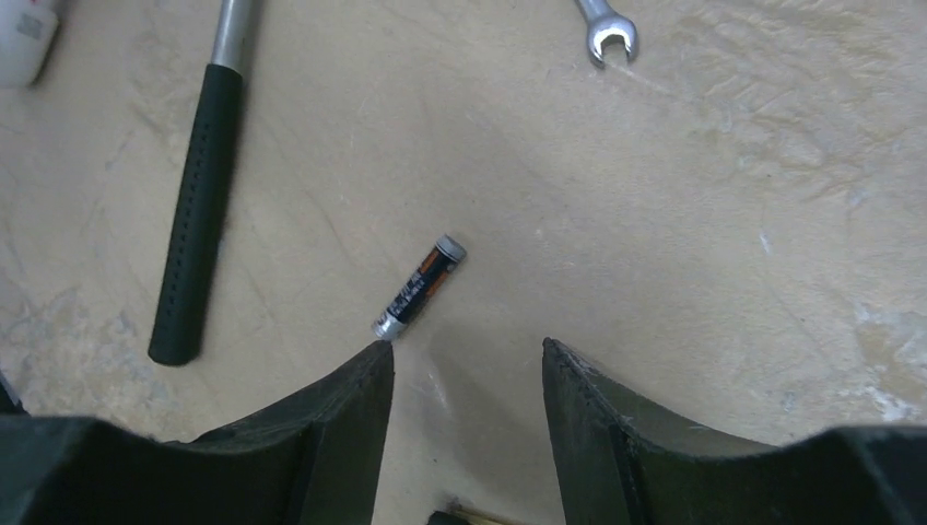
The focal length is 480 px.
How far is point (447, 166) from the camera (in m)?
0.172
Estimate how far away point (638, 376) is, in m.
0.143
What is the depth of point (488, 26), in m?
0.171
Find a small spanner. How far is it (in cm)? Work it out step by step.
Location: (609, 26)
Edge pixels: (588, 34), (633, 23)
Apparent size = sqrt((633 - 588)^2 + (34 - 23)^2) = 46 px
Actual size: about 1.4 cm
Depth = focal length * actual size / apparent size = 480 * 1.4 / 46 = 14.6 cm
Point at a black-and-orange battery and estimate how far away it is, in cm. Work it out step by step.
Location: (445, 256)
Edge pixels: (378, 337), (456, 243)
Apparent size = sqrt((456 - 378)^2 + (337 - 243)^2) = 122 px
Actual size: about 4.3 cm
Depth = focal length * actual size / apparent size = 480 * 4.3 / 122 = 16.9 cm
